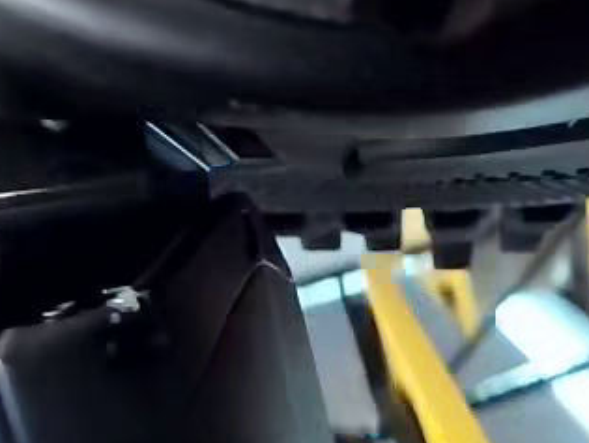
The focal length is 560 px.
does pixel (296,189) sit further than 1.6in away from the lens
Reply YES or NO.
YES

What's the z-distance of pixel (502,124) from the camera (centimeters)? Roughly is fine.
6cm

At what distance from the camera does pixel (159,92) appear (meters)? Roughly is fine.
0.06m

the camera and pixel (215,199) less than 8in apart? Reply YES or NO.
YES

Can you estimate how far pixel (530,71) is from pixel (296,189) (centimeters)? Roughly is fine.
4cm

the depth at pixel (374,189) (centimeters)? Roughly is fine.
9cm

